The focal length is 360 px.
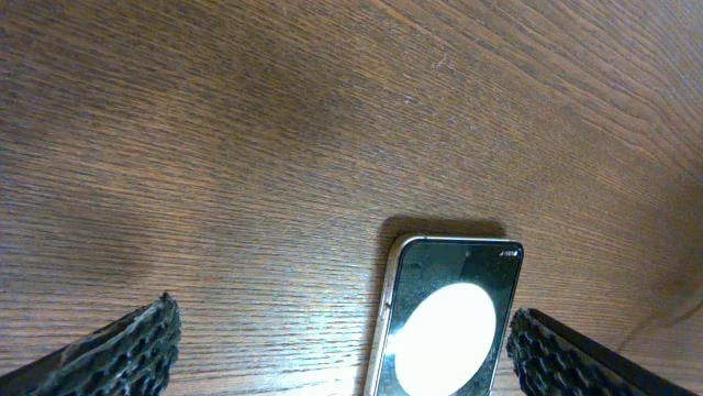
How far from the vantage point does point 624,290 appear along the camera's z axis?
0.794ft

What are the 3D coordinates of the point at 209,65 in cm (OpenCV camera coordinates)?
(-4.4, -4.1, 10.9)

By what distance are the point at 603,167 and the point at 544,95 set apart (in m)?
0.070

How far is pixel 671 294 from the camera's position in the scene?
27.3 centimetres

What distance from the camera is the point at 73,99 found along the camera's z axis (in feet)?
0.313

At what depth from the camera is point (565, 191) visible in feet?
0.643

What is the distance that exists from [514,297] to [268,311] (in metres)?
0.134

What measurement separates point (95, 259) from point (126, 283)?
1.1 centimetres

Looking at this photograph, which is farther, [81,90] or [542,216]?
[542,216]

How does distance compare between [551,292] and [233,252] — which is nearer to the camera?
[233,252]

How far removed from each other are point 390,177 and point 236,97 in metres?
0.065

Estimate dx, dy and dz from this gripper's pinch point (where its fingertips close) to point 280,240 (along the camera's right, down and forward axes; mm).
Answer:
(-24, -19, 31)

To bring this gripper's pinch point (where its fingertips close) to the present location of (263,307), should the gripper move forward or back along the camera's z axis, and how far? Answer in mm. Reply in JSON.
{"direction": "forward", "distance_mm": 32}

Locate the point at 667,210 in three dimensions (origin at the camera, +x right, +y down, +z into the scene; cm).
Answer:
(22.4, 0.9, 25.0)

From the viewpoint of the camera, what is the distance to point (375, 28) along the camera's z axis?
13.1 centimetres

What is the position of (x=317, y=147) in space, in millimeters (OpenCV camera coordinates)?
(-12, -18, 128)

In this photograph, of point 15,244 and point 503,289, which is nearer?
point 15,244

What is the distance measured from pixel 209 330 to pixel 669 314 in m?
0.338

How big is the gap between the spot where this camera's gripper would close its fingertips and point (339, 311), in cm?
4.9

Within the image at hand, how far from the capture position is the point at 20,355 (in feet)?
0.324

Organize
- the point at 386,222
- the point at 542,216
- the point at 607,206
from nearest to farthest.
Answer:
1. the point at 386,222
2. the point at 542,216
3. the point at 607,206

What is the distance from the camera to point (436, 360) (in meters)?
0.160

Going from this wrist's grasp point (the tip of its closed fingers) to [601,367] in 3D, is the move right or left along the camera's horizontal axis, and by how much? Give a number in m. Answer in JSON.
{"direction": "right", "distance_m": 0.047}

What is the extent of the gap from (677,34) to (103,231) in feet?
1.048

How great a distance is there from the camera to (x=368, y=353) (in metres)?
0.151

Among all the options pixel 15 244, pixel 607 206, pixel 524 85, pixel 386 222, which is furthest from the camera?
pixel 607 206

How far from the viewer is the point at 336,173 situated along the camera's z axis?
0.434 ft
